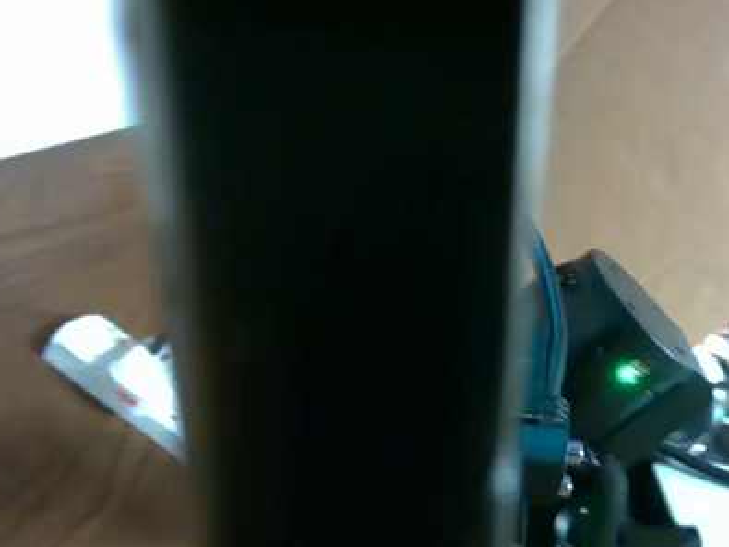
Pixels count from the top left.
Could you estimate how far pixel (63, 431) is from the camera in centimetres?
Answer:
Approximately 49 centimetres
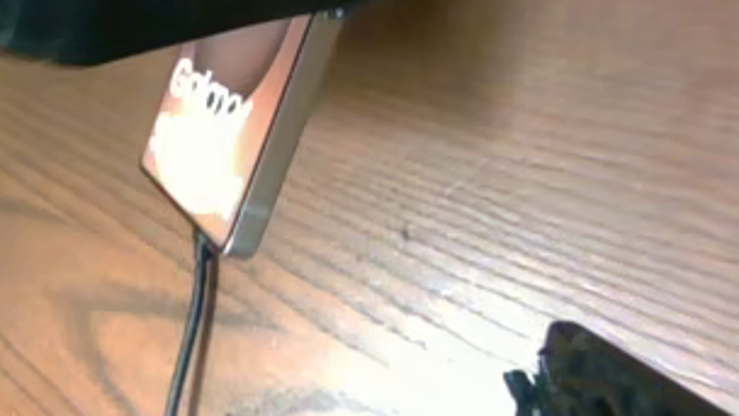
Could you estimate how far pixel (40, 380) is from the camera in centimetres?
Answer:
Approximately 35 centimetres
